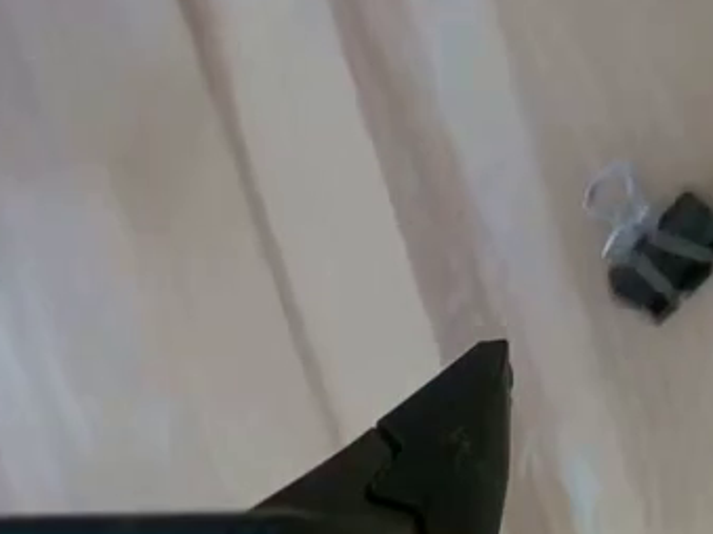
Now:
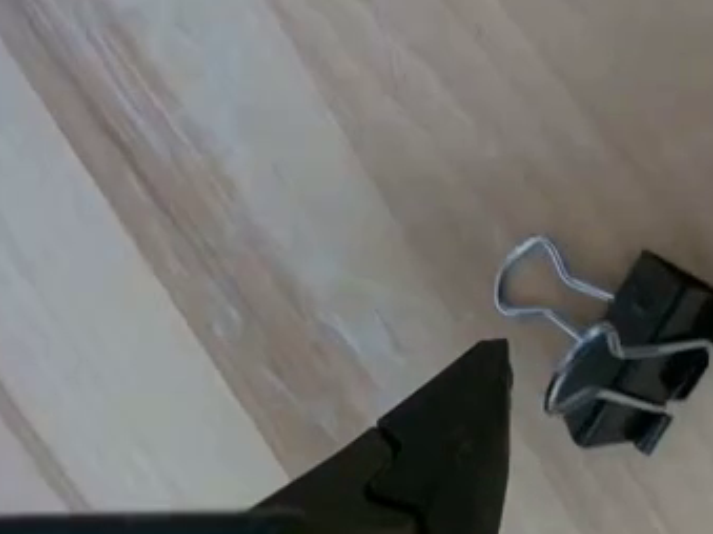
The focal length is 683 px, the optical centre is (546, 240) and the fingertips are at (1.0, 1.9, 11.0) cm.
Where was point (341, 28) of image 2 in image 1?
[530, 12]
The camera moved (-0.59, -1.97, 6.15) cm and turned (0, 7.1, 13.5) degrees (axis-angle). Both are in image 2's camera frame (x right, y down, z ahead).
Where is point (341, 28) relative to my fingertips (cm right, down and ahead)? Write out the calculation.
Same point in image 1: (530, 12)
Lens distortion: small
Without the rotation = (530, 12) rotated by (0, -7.1, -13.5) degrees = (391, 29)
Parallax in x = 391 − 341 = 50 px
Pixels from centre = 391 − 546 = -155 px
Depth = (focal length × move right − pixels from centre × move ahead) ÷ parallax = (683 × (-0.59) − (-155) × 6.15) ÷ 50 = (-402.97 − (-953.25)) ÷ 50 = 550.28 ÷ 50 = 11.0 cm
Right of the camera = (x − centre x) × depth ÷ focal length = (341 − 546) × 11.0 ÷ 683 = -3.3 cm
Down from the camera = (y − centre y) × depth ÷ focal length = (28 − 240) × 11.0 ÷ 683 = -3.4 cm
From the fingertips = (right, down, depth) − fingertips = (-3.3, -3.4, 11.0) − (1.0, 1.9, 11.0) = (-4.3, -5.3, 0.0) cm
Between the fingers? no
